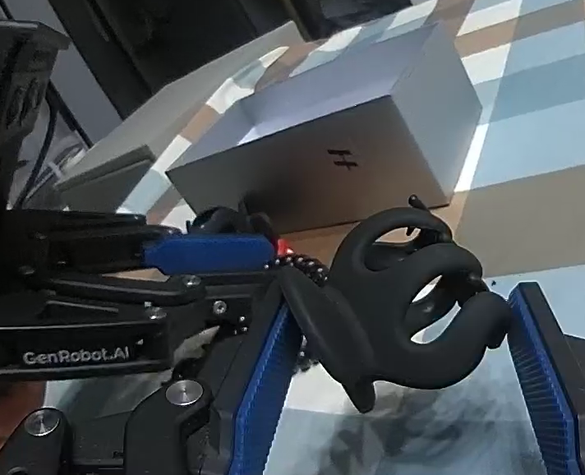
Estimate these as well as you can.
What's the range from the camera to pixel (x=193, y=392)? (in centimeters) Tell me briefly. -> 8.5 centimeters.
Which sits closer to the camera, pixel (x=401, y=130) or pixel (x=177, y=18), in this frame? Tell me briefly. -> Pixel (x=401, y=130) sits closer.
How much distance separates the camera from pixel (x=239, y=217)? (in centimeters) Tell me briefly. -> 28.3 centimeters, roughly.
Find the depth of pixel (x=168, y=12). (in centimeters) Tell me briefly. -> Close to 223.2 centimeters.
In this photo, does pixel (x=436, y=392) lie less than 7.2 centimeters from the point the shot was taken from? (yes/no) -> No
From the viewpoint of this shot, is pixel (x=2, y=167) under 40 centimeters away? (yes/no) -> Yes
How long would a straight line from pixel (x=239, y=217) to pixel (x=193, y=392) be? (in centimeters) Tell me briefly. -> Roughly 20.2 centimeters in a straight line.
